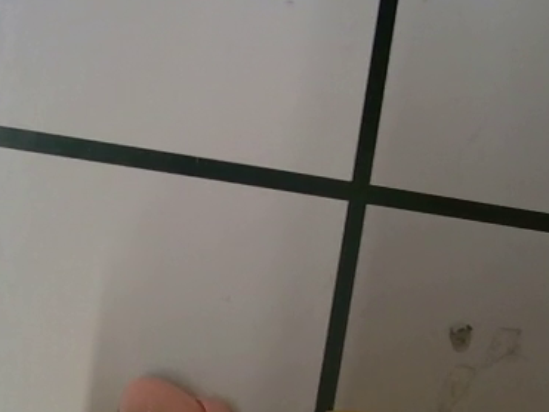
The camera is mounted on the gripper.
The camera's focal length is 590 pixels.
Prompt: Depth to pixel (240,126), please. A rough figure will do. Tell me briefly.
Response: Seen from the camera, pixel (240,126) lies at a depth of 115 millimetres.

Prompt: Find the distance between pixel (443,226) and pixel (310,316). A rough figure will do. Tell me briefly.
Response: The distance separating pixel (443,226) and pixel (310,316) is roughly 33 millimetres.

Prompt: How far back from the lens is pixel (304,248)? A rough figure will do. Tell me briefly.
Response: In camera coordinates, pixel (304,248) has a depth of 118 millimetres.

Prompt: Determine whether pixel (469,40) is positioned at a distance of less than 96 millimetres from the camera.
Response: No

